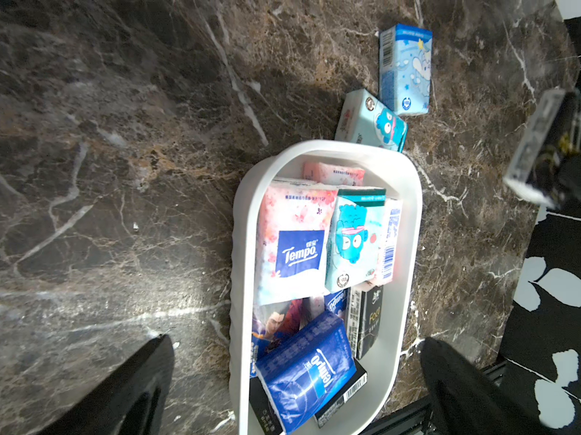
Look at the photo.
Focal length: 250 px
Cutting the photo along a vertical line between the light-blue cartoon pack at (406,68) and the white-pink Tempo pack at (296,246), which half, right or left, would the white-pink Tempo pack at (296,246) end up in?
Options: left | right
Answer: left
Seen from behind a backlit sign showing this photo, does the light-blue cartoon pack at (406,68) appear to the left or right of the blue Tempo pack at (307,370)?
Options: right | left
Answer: left
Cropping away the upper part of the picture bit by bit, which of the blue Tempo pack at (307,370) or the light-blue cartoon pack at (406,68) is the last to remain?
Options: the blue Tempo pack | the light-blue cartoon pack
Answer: the blue Tempo pack
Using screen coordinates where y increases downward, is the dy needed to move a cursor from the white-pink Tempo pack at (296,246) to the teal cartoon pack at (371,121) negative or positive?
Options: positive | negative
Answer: negative
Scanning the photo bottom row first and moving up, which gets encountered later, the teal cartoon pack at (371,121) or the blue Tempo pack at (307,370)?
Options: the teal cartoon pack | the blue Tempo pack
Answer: the teal cartoon pack
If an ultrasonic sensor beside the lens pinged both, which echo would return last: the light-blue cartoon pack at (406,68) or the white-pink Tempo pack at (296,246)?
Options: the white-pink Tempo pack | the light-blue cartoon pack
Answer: the light-blue cartoon pack
